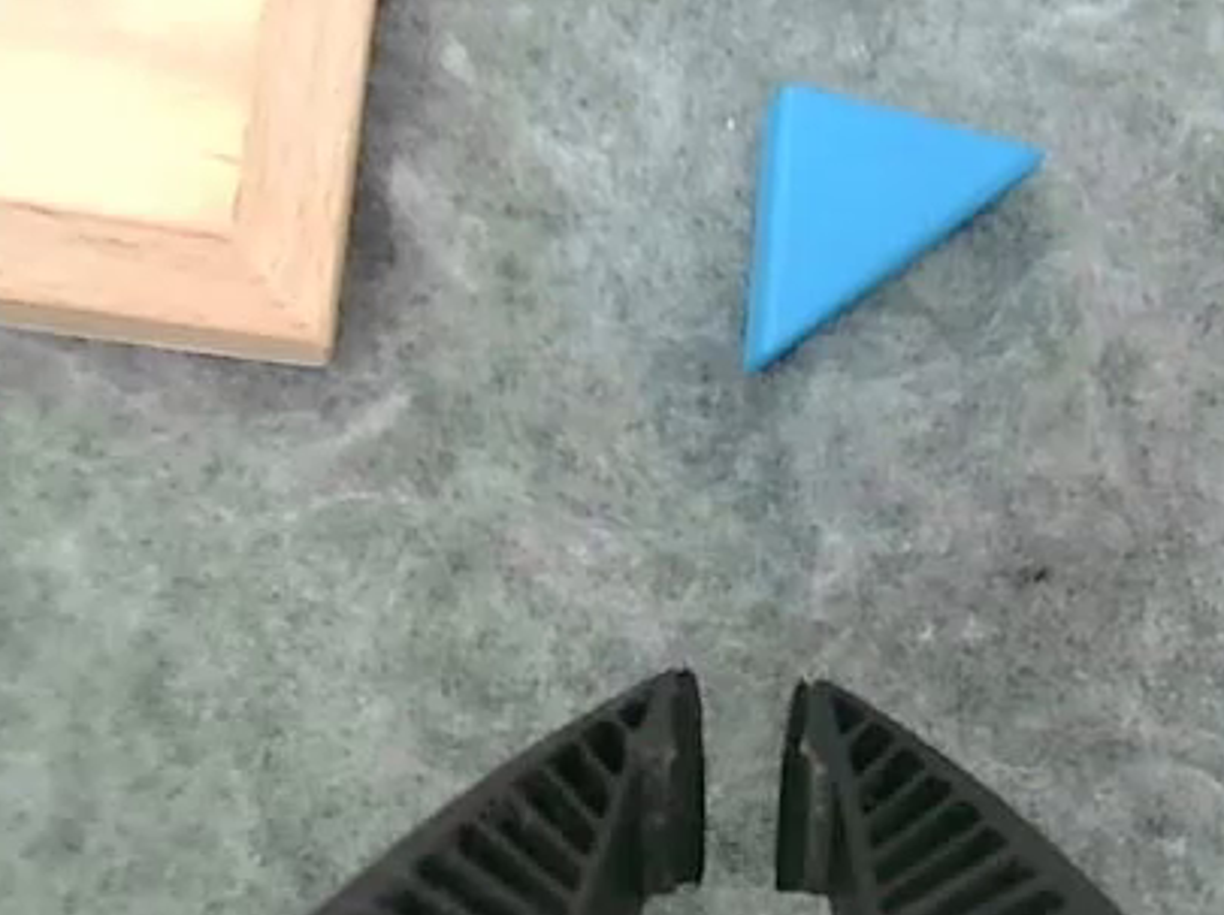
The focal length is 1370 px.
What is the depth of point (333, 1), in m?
0.152
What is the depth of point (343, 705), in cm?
14.8
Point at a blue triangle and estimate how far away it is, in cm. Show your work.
Location: (856, 203)
Edge pixels: (774, 104), (900, 270)
Size in the image = sqrt((900 - 774)^2 + (270 - 104)^2) = 208 px
Real size: about 2.5 cm
Distance from the camera = focal length * real size / size in the image = 1370 * 2.5 / 208 = 16.5 cm
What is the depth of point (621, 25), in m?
0.170
